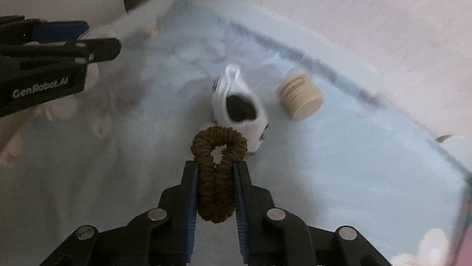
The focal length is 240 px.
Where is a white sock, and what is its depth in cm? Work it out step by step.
Position in the image: (240, 111)
Endpoints: (217, 78), (260, 144)
Size in the image = √((260 - 217)² + (144 - 78)²) = 79 px
Physical size ≈ 5.3 cm
Distance = focal length · physical size / size in the image = 240 · 5.3 / 79 = 16.1 cm
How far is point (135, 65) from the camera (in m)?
0.214
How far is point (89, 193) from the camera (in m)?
0.144
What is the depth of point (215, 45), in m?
0.227
